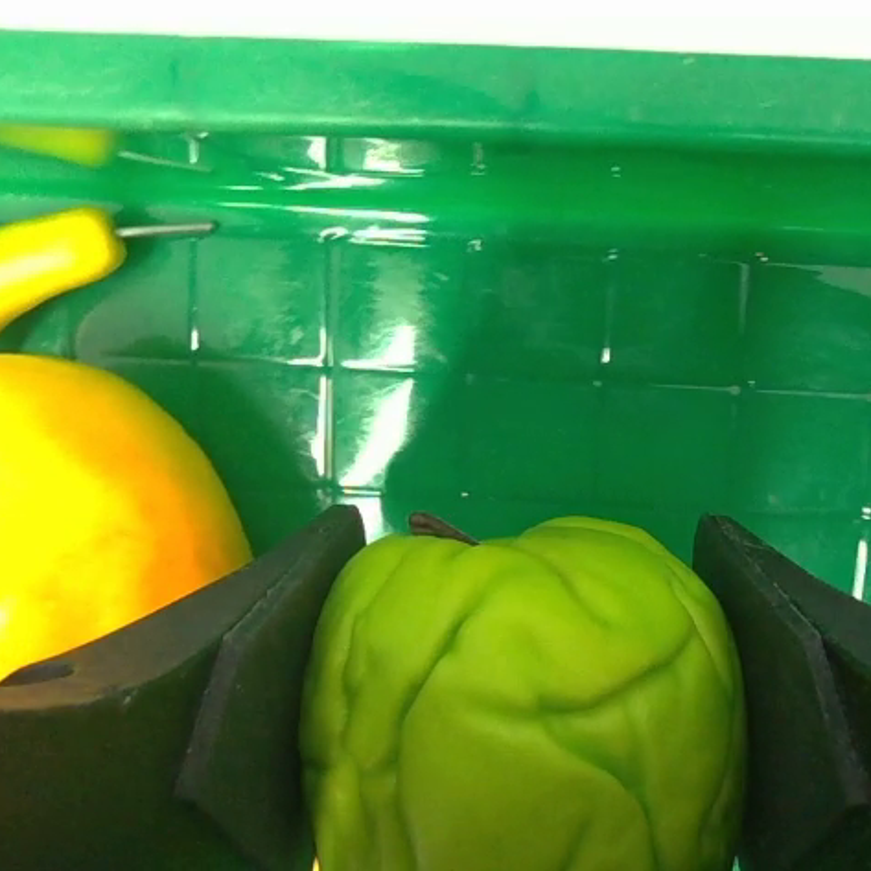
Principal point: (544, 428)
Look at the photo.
Prompt: Using the camera's axis convention (x forward, y left, z up), give the vector in cm that goes from the gripper's fingertips to the wrinkled green lime.
Response: -6.2, -0.1, -1.1

